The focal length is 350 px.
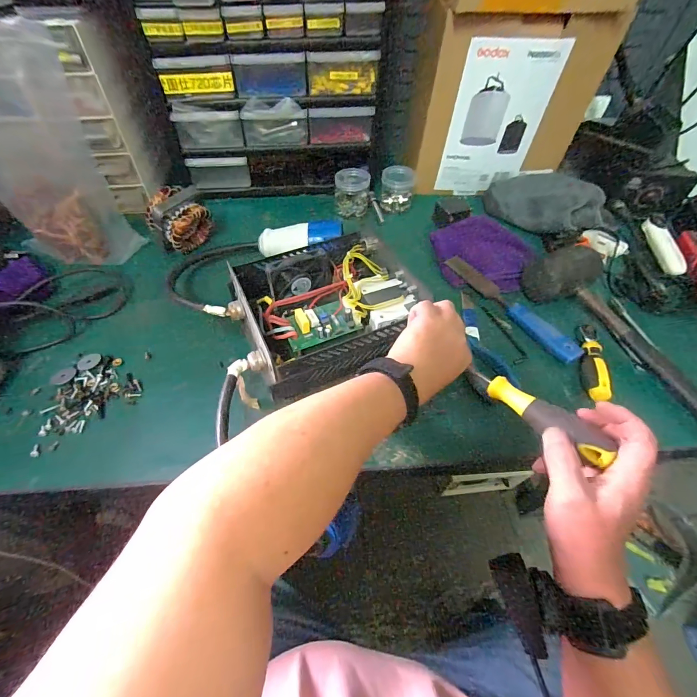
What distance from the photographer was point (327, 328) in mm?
410

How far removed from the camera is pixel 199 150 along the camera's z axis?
2.037 feet

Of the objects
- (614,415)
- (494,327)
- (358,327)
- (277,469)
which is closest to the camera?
(277,469)

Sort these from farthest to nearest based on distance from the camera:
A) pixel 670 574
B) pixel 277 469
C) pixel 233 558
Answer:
pixel 670 574
pixel 277 469
pixel 233 558

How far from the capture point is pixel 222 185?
0.669 m

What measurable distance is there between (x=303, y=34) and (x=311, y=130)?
0.432ft

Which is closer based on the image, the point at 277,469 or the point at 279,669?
the point at 277,469

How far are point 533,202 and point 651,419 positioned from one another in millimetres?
403

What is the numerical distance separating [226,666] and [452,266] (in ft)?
1.806

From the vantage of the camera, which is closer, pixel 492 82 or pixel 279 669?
pixel 279 669

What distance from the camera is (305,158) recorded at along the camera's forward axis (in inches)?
27.60

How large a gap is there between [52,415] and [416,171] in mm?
707

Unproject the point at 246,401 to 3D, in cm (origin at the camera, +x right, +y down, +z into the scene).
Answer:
(-12.4, 6.4, 41.5)

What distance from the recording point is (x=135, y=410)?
408 millimetres

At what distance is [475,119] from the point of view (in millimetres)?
620

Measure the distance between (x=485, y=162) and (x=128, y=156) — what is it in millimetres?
631

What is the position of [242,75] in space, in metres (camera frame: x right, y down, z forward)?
(-0.170, -0.431, 0.551)

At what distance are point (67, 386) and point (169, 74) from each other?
1.601ft

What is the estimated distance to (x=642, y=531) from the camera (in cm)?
112.5

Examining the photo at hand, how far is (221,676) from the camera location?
0.444ft

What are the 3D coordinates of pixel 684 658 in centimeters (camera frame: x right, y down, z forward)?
(89.1, 82.8, 99.1)

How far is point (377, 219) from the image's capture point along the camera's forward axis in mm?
671

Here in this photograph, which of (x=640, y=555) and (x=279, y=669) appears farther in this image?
(x=640, y=555)
